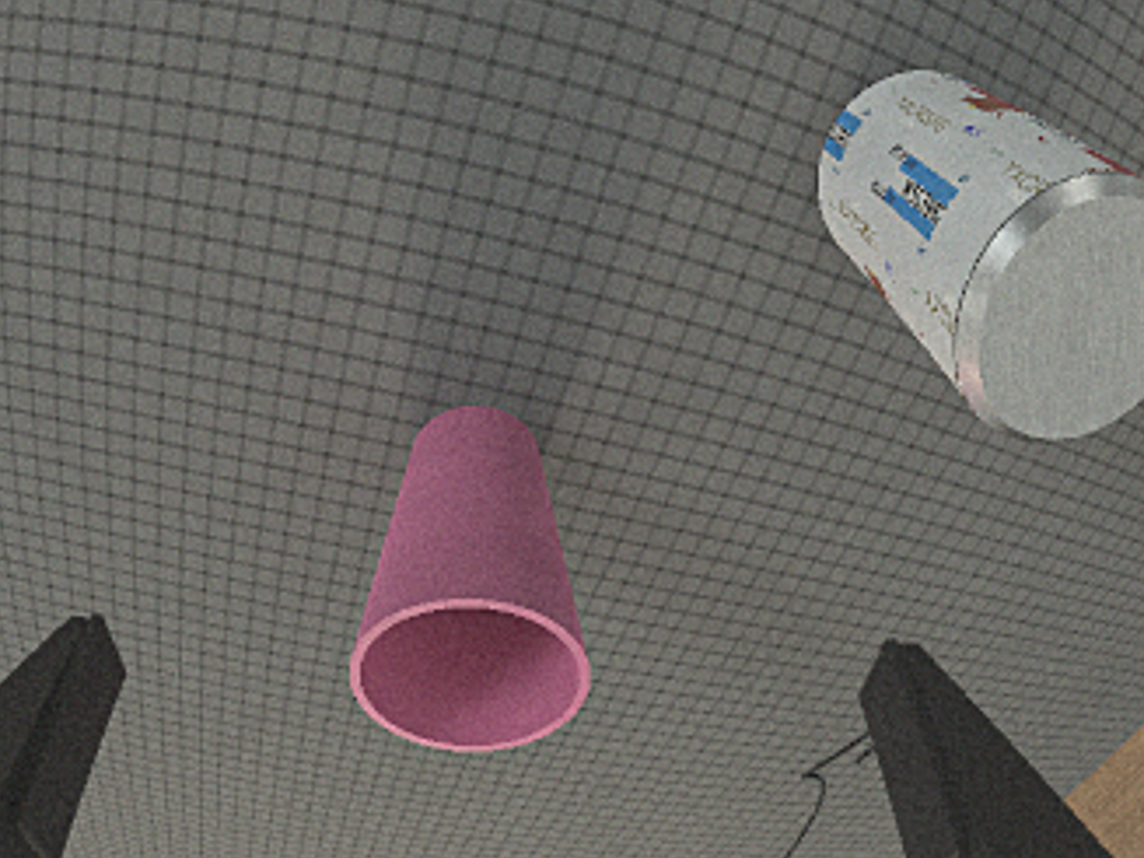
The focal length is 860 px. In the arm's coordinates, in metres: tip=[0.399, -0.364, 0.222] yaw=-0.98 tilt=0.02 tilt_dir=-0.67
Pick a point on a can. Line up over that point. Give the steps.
Can: at (1009, 253)
Where the gripper would land: (494, 162)
Gap right in the image ≈ 0.109 m
Gap up in the image ≈ 0.023 m, after correcting for the viewing angle (in raw pixels, the point is below the landing spot)
Image right, in the arm's axes = (cos(yaw), sin(yaw)) = (cos(-0.98), sin(-0.98)) = (0.557, -0.830)
Image up, in the arm's axes = (-sin(yaw), cos(yaw)) = (0.830, 0.557)
Move = gap right * image right + gap up * image up = 0.109 * (0.557, -0.830) + 0.023 * (0.830, 0.557) = (0.080, -0.078) m
Target = tip + move = (0.399, -0.364) + (0.080, -0.078) = (0.479, -0.442) m
Length of the move = sqrt(0.080^2 + (-0.078)^2) = 0.112 m
Already lined up (within 0.02 m)? 0.112 >= 0.02, so no
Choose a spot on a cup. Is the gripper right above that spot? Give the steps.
Cup: at (484, 558)
Where the gripper would land: (494, 162)
Gap right in the image ≈ -0.001 m
Gap up in the image ≈ -0.082 m
Image right, in the arm's axes = (cos(yaw), sin(yaw)) = (cos(-0.98), sin(-0.98)) = (0.557, -0.830)
Image up, in the arm's axes = (-sin(yaw), cos(yaw)) = (0.830, 0.557)
Move = gap right * image right + gap up * image up = -0.001 * (0.557, -0.830) + (-0.082) * (0.830, 0.557) = (-0.069, -0.045) m
Target = tip + move = (0.399, -0.364) + (-0.069, -0.045) = (0.330, -0.409) m
Length of the move = sqrt((-0.069)^2 + (-0.045)^2) = 0.082 m
Lined up (within 0.02 m)? 0.082 >= 0.02, so no
